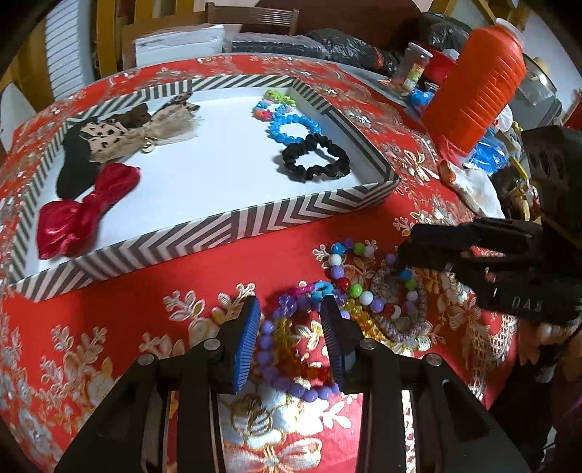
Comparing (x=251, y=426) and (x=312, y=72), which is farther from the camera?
(x=312, y=72)

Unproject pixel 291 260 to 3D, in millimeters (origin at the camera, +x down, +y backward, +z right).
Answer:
(11, -155, 0)

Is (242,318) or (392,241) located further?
(392,241)

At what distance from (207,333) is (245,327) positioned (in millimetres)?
44

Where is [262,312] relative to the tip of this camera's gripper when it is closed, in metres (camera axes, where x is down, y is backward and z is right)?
(0.007, -0.002, -0.017)

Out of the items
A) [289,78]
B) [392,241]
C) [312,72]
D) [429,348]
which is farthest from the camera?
[312,72]

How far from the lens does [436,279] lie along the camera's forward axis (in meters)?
0.178

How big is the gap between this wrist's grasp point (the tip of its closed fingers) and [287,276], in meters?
0.023

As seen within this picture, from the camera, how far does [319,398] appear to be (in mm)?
108

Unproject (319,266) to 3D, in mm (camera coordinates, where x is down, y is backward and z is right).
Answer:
(15, -158, 20)

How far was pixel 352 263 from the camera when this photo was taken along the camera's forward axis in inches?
6.50

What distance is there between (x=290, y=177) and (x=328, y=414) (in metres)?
0.187

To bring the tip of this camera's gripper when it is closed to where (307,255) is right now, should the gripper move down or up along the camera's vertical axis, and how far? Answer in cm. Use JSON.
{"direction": "up", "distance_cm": 2.7}

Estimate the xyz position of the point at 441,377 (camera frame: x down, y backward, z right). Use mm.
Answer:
(43, -50, 48)

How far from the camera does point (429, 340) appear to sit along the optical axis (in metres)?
0.145

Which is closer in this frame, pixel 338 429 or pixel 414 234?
pixel 338 429

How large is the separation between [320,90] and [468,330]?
43.0cm

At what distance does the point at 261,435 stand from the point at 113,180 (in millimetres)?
209

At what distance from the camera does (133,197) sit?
0.483ft

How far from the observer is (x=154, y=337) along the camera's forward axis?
108mm

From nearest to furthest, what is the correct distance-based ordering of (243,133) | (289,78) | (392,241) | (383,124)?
(392,241) < (243,133) < (289,78) < (383,124)

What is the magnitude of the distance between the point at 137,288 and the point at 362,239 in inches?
6.84

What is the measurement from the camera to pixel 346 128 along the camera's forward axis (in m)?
0.215

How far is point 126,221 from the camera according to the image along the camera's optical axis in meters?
0.136

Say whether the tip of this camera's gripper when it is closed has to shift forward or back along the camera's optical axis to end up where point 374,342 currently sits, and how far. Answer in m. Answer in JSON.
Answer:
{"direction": "back", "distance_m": 0.056}

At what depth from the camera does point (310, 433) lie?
0.323 feet

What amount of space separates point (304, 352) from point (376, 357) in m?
0.069
